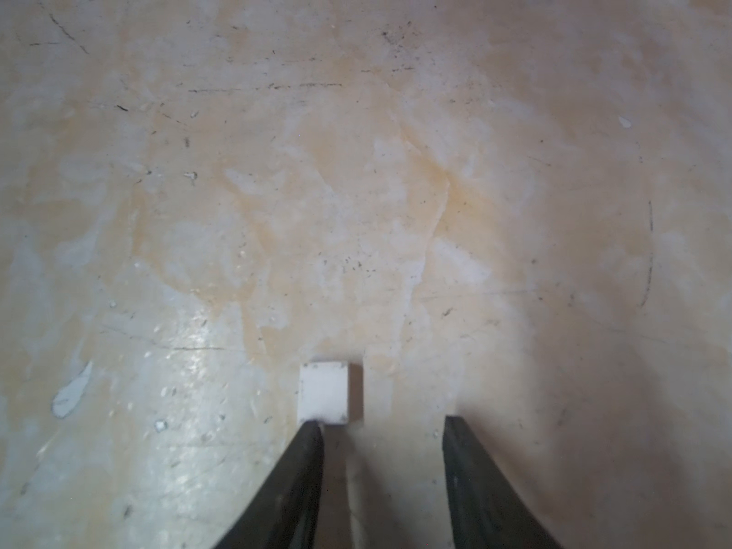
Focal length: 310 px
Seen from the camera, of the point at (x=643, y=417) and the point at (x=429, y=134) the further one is the point at (x=429, y=134).
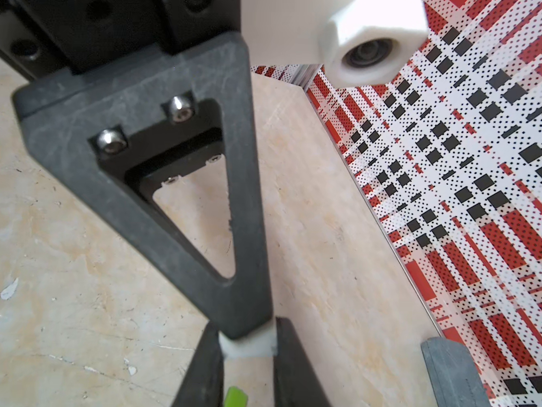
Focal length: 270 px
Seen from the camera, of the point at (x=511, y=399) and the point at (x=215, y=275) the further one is the point at (x=511, y=399).
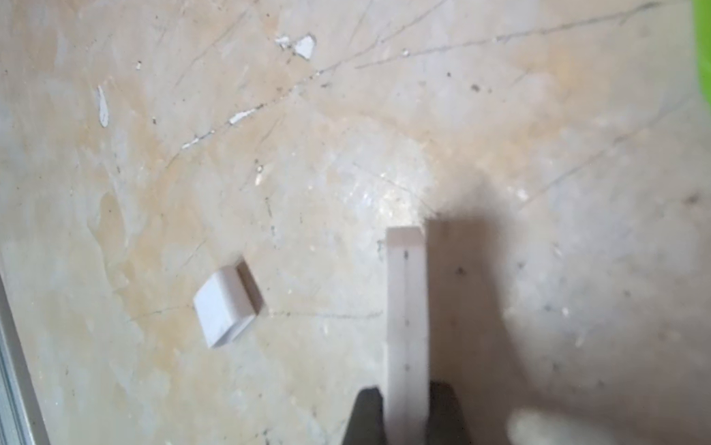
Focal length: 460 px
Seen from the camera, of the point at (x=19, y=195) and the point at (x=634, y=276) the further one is the point at (x=19, y=195).
